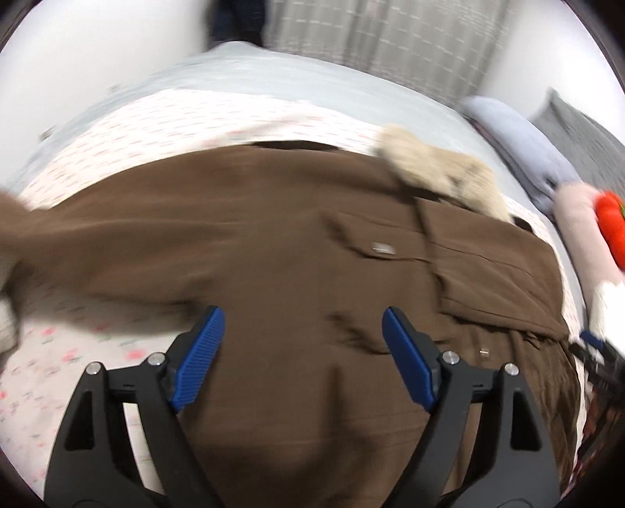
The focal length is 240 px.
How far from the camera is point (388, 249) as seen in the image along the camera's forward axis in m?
0.219

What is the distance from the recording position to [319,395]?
13.9 centimetres

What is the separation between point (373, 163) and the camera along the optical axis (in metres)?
0.274

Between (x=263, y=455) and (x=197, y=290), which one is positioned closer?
(x=263, y=455)

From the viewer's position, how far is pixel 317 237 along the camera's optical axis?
206 millimetres

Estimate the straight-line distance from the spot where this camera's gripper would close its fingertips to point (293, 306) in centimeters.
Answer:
3.9

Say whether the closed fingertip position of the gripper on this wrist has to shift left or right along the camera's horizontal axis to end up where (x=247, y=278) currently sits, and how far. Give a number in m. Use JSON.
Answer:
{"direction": "left", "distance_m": 0.041}

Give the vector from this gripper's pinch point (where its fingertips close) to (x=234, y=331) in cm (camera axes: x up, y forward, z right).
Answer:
(-1.9, 2.1, -4.6)

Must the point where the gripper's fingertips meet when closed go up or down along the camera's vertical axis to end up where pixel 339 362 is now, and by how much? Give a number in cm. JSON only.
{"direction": "down", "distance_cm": 4.3}

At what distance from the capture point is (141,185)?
194 millimetres

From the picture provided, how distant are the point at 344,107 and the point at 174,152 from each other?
1.512 ft

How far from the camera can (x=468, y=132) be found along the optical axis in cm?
78.0

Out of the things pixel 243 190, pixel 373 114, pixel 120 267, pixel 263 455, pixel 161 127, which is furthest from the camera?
pixel 373 114

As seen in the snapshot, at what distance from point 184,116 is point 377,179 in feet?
1.143

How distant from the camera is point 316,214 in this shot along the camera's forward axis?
0.220 meters

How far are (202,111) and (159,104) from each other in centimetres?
13.1

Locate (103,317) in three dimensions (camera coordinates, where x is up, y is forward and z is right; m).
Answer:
(-0.054, 0.142, -0.166)

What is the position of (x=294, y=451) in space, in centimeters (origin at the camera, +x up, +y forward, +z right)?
(-12.4, 11.1, -0.5)

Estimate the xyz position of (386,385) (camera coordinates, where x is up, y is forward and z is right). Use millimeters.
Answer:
(-98, 150, 61)

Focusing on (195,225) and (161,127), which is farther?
(161,127)

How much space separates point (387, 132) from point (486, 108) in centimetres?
107.3

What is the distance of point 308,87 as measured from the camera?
0.591 meters

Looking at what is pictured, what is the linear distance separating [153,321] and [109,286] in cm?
4.5

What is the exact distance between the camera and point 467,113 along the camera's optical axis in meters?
0.921

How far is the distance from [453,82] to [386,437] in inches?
97.21

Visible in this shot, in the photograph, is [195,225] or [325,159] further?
[325,159]

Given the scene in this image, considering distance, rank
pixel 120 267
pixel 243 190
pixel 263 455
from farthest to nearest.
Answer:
pixel 243 190, pixel 120 267, pixel 263 455
